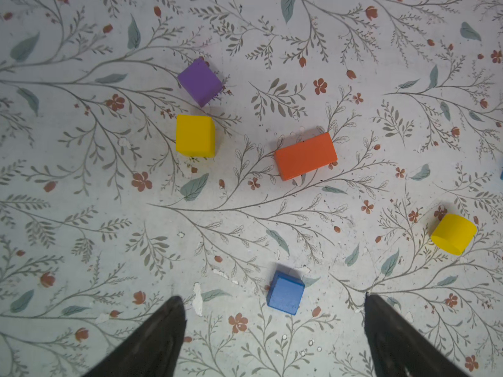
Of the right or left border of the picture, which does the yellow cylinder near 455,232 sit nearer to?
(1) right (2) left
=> 1
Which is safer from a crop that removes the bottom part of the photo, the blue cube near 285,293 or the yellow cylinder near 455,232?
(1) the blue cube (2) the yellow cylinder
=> 2
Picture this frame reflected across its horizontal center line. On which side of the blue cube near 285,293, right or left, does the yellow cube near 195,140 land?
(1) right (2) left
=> 2
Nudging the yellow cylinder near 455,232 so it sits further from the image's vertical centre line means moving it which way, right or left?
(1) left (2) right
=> 2
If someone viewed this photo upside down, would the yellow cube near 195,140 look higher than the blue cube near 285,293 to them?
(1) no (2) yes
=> 1
